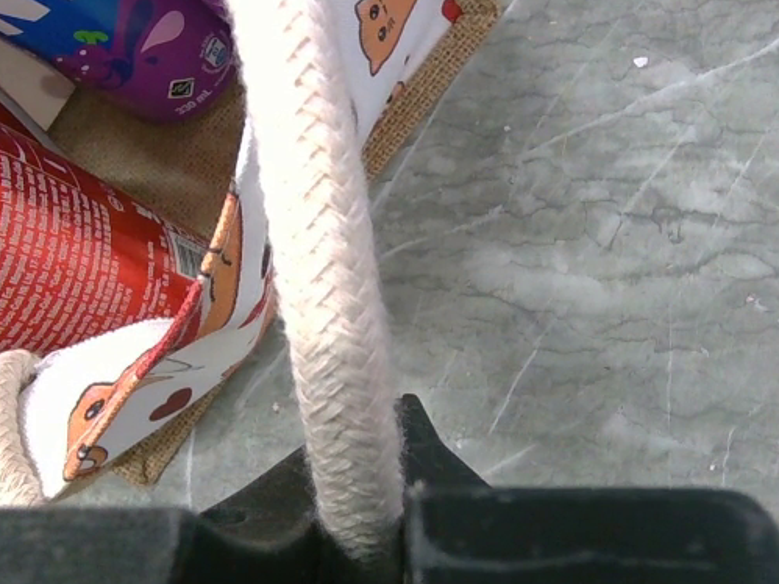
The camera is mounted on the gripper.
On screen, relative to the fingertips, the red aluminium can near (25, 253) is higher.
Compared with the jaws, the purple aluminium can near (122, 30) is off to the left.
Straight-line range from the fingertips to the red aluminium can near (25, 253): 9 cm.
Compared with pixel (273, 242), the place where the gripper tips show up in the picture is lower.
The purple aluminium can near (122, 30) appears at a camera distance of 18 cm.
